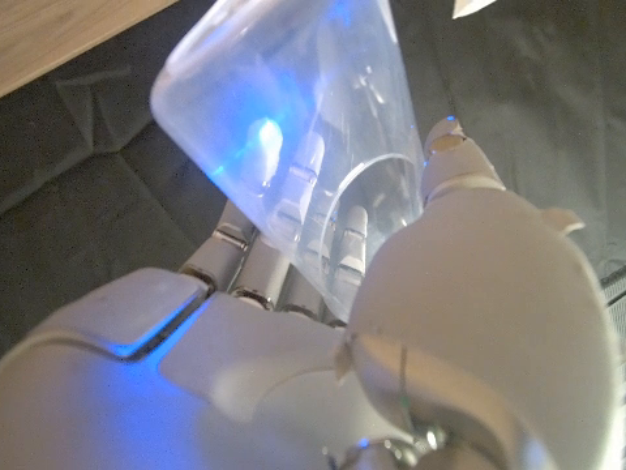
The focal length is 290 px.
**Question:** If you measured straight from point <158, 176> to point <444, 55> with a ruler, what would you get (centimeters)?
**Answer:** Roughly 47.8 cm.

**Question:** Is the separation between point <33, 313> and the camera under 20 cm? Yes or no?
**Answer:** No.

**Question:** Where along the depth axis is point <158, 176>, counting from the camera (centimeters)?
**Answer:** Roughly 44.0 cm.

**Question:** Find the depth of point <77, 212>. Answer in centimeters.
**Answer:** Roughly 43.6 cm.

